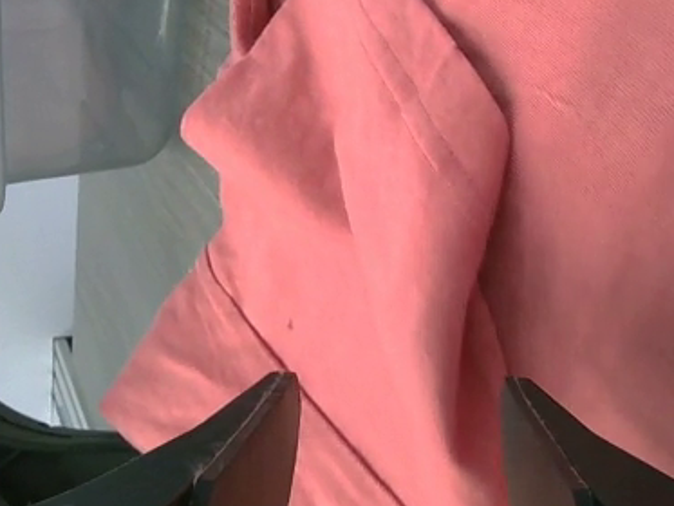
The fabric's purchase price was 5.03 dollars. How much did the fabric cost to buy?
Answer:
The fabric cost 5.03 dollars.
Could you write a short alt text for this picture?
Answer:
A gripper's dark fingers hover over rumpled coral-pink fabric, with a clear plastic container at the upper left.
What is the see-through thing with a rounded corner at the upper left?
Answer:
It looks like part of a clear plastic container or bin.
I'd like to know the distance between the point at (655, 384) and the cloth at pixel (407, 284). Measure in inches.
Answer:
approximately 2.3 in
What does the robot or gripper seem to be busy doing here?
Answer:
It seems to be handling a piece of fabric, perhaps to pick it up or fold it.
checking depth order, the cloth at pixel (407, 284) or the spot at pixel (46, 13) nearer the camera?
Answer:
the cloth
